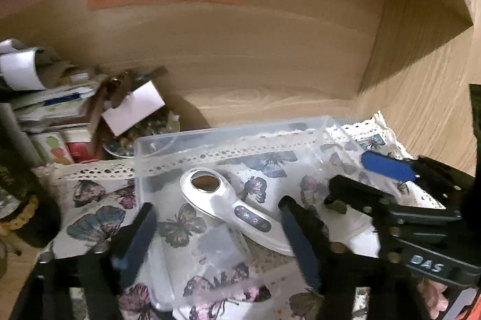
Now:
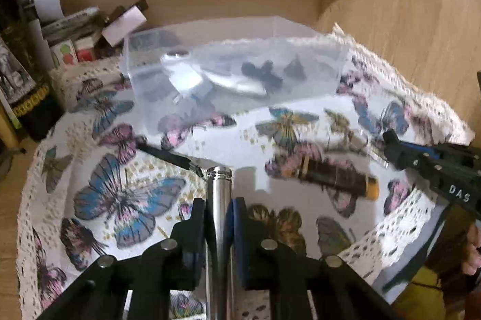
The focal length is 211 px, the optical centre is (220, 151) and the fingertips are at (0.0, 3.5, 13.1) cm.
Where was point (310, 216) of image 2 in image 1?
out of view
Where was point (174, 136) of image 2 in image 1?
[203, 312]
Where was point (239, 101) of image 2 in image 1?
[275, 265]
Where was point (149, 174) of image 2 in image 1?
out of view
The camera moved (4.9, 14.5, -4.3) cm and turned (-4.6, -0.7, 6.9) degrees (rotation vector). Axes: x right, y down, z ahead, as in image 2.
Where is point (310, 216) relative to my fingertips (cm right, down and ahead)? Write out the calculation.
Same point in image 1: out of view, so can't triangulate
Depth ≈ 14.0 cm
Right of the camera ≈ 6.7 cm
Down from the camera ≈ 4.7 cm
Offset = (right, down, depth) - fingertips = (6.7, 4.7, 14.0) - (0.0, 3.5, 13.1) = (6.7, 1.2, 0.9) cm
Would closing now pinch that exact spot? no
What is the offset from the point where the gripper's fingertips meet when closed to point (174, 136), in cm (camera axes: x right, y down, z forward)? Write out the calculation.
Same point in image 1: (203, 312)
Lens distortion: too large to triangulate
Depth ≈ 20.0 cm
Right of the camera = (x - centre x) * depth / focal length = (174 - 220) * 20.0 / 211 = -4.4 cm
Down from the camera = (y - centre y) * depth / focal length = (136 - 151) * 20.0 / 211 = -1.4 cm
Offset = (right, down, depth) - fingertips = (-4.4, -1.4, 20.0) - (0.0, 3.5, 13.1) = (-4.4, -4.9, 6.9) cm
Would closing now pinch that exact spot? no
